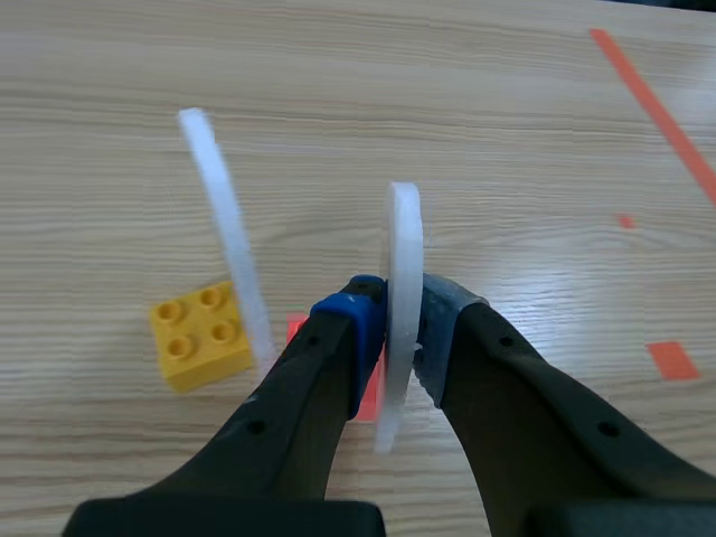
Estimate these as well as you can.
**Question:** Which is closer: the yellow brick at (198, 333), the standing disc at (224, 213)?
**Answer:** The yellow brick is the nearer one.

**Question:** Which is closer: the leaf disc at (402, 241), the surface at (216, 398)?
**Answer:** The leaf disc at (402, 241) is the nearer one.

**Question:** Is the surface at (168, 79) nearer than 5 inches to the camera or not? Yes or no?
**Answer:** No

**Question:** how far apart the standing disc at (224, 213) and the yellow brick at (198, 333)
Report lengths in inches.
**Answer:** 3.1 inches or so.

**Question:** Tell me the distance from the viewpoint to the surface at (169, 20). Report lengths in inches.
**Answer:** It's 12.1 inches away.

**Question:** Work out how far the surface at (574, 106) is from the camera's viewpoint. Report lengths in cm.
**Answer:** Depth: 32.1 centimeters.

